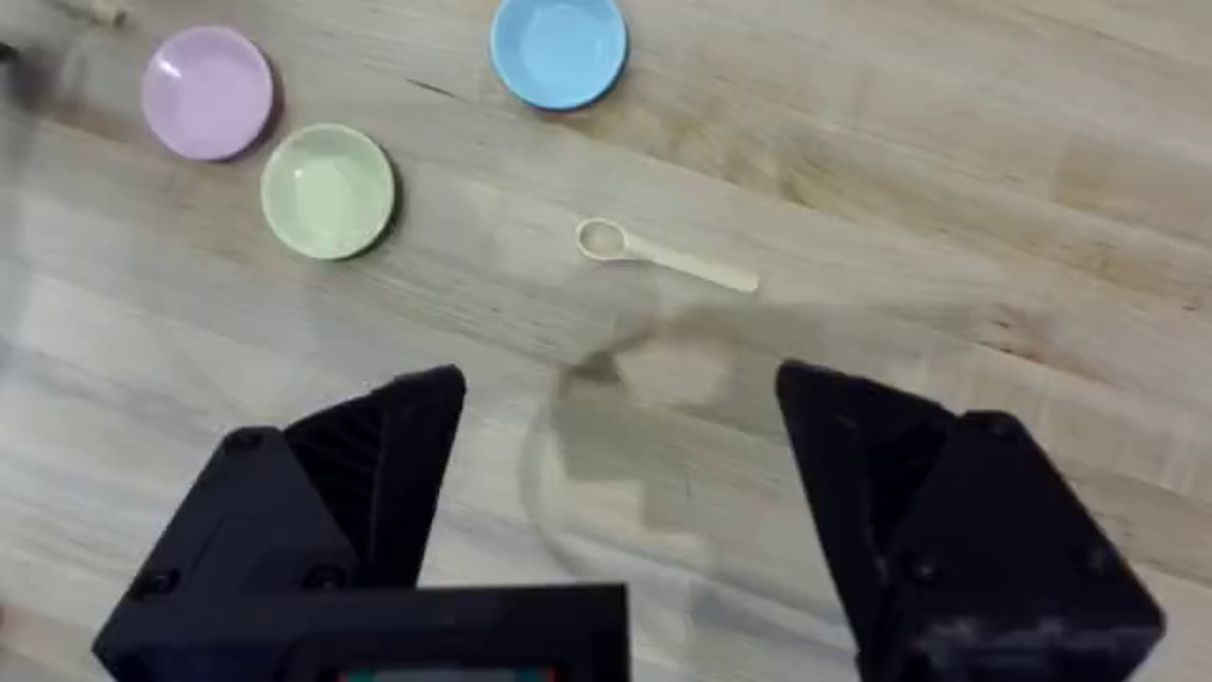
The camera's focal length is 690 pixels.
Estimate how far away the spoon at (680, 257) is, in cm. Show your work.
Physical size ≈ 11.0 cm
Edges: (573, 233), (757, 274)
Apparent size = √((757 − 573)² + (274 − 233)²) = 189 px
Depth = focal length × physical size / apparent size = 690 × 11.0 / 189 = 40.2 cm
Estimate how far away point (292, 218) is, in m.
0.41
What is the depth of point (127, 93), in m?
0.42
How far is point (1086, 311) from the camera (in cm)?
40.0
